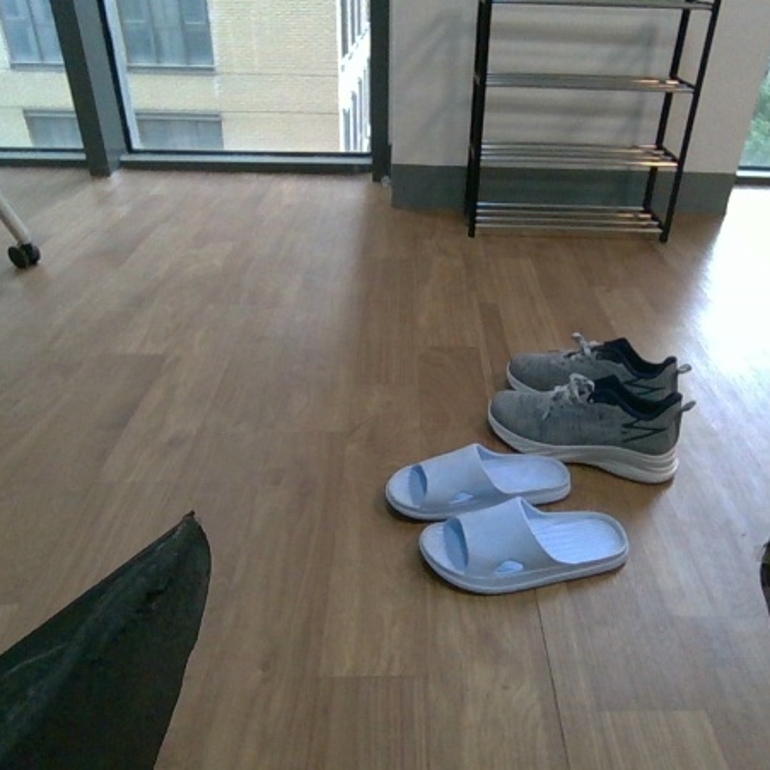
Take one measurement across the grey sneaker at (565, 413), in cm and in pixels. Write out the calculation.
True span: about 24.0 cm
Edges: (496, 395), (676, 442)
Span in pixels = sqrt((676 - 496)^2 + (442 - 395)^2) = 186 px
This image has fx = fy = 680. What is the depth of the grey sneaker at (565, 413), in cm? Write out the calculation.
Distance = focal length * true span / span in pixels = 680 * 24.0 / 186 = 87.7 cm
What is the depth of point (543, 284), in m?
1.379
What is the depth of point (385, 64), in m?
1.851
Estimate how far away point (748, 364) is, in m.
1.114
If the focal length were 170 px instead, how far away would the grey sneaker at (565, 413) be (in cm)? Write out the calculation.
Distance = focal length * true span / span in pixels = 170 * 24.0 / 186 = 21.9 cm
